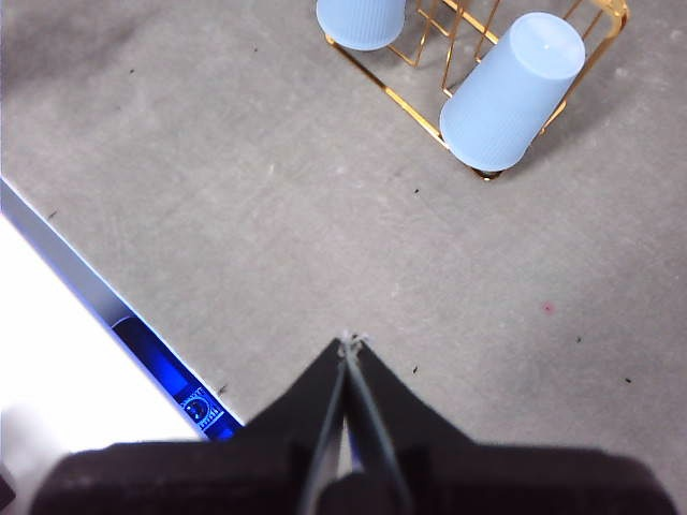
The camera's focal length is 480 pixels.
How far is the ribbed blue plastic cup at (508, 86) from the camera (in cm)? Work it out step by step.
Real span: about 6.5 cm
Endpoints: (480, 63), (547, 118)
Span in the image = sqrt((547 - 480)^2 + (118 - 63)^2) = 87 px
Depth = focal length * real span / span in the image = 480 * 6.5 / 87 = 35.9 cm
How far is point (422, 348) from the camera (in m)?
0.42
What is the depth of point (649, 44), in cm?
51.3
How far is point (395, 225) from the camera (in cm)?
44.7
